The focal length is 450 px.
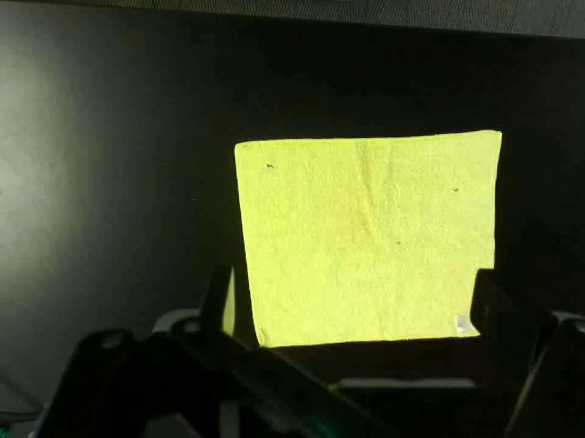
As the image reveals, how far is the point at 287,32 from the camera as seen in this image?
22.32 inches

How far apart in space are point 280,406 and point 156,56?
568mm

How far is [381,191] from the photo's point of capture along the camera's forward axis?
2.080 feet

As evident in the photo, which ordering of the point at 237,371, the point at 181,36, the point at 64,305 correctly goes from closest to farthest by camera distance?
the point at 237,371, the point at 181,36, the point at 64,305

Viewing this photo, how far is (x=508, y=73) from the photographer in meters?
0.60

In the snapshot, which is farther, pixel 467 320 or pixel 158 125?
pixel 467 320

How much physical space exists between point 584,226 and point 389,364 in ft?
1.16

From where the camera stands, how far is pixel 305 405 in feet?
0.27

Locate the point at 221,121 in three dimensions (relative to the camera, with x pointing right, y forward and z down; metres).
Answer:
(-0.095, 0.595, -0.130)

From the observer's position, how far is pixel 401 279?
67.8 centimetres

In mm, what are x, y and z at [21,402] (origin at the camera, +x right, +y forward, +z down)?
(-445, 714, 302)

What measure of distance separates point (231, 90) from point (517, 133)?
0.39 m

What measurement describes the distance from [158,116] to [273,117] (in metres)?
0.15

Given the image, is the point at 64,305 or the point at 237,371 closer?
the point at 237,371

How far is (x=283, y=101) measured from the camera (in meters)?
0.59

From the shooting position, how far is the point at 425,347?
72.1cm

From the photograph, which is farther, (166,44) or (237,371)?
(166,44)

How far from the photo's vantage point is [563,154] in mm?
636

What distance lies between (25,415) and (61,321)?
0.622ft

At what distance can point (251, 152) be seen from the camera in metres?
0.61

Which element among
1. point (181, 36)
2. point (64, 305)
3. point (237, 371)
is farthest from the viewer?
point (64, 305)

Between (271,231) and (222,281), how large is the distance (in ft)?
1.64

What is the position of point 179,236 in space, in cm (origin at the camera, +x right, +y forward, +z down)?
(-16.4, 64.1, 2.6)
